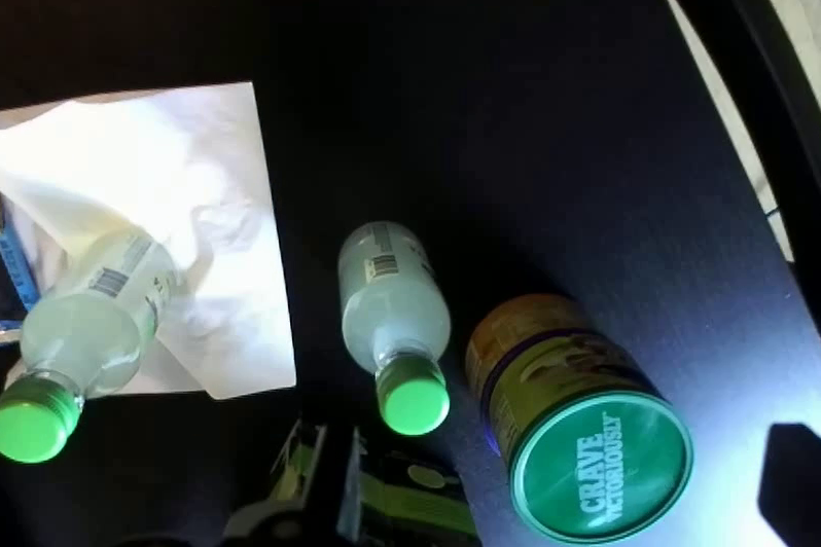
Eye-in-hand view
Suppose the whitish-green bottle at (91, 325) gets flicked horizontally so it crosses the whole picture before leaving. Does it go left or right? Right.
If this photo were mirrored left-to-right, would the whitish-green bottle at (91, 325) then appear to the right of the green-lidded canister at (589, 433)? Yes.
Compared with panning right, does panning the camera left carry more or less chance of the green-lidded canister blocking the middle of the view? Less.
